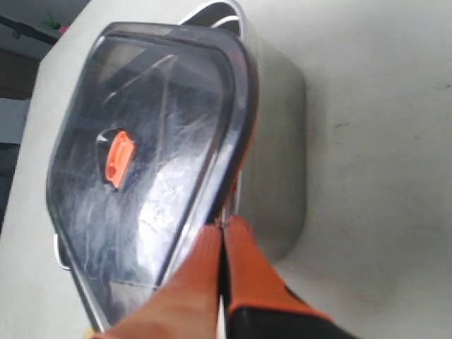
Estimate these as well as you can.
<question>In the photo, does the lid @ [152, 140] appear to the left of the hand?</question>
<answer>Yep</answer>
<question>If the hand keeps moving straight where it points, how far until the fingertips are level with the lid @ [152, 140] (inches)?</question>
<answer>About 2.1 inches along the axis.</answer>
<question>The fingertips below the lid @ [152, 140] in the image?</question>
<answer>Yep.</answer>
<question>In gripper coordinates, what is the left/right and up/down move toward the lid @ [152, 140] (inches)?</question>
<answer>Shift 1.3 inches to the left and 0.8 inches up.</answer>
